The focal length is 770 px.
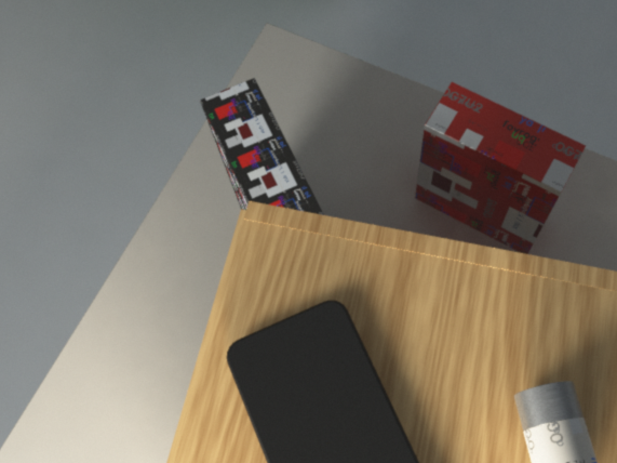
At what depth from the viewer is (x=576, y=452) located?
15.23 inches

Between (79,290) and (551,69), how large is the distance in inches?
50.49

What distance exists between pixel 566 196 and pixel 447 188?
18.6 centimetres

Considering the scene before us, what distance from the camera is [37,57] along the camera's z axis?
2071mm

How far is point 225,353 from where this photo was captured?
454mm

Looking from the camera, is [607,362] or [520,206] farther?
[520,206]

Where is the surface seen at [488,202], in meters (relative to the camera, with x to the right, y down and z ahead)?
(0.219, -0.035, 0.927)

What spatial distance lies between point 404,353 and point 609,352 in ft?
0.39

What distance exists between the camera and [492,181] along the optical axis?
2.878ft

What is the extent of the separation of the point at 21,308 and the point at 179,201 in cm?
91.6

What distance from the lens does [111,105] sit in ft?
6.56

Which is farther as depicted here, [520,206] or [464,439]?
[520,206]

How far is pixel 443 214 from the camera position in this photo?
1.03 metres

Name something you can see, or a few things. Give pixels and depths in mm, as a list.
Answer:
- battery (558, 439): 390 mm
- box (493, 167): 849 mm

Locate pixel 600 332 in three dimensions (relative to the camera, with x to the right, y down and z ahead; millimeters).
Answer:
(170, 59, 441)

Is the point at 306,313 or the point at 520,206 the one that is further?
the point at 520,206

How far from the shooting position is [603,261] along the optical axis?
985 millimetres

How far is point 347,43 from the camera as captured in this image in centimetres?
202.3
